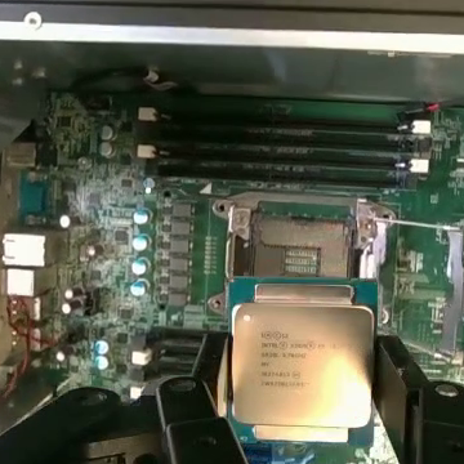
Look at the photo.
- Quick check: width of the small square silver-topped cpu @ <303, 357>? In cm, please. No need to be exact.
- About 4 centimeters across.
